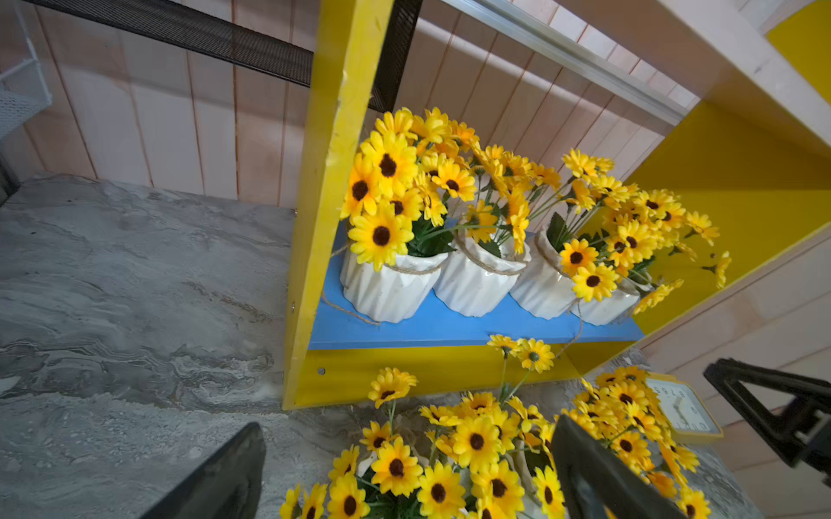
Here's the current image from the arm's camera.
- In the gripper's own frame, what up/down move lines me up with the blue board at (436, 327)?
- 10.1 centimeters down
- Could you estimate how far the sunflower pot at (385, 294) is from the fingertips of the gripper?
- approx 16.0 centimeters
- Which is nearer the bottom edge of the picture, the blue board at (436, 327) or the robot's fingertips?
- the robot's fingertips
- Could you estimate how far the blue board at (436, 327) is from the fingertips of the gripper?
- approx 20.8 centimeters
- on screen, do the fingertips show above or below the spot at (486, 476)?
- above
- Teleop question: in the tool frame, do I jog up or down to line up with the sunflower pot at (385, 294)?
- down
